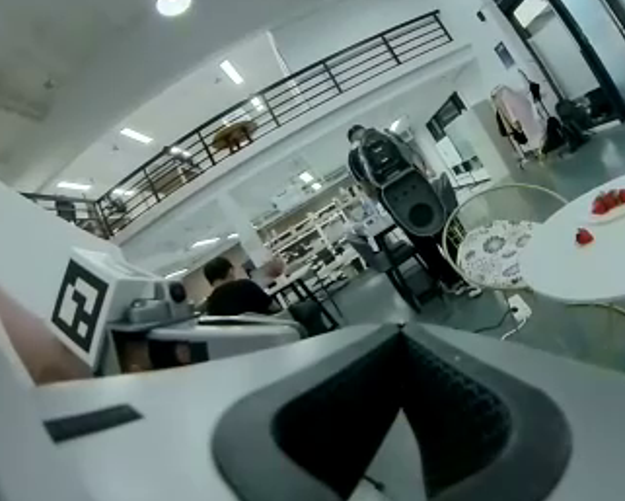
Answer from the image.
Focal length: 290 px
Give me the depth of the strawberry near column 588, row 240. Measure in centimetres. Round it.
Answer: 42 cm
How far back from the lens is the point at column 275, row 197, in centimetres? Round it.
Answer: 524 cm
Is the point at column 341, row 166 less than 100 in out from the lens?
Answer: No
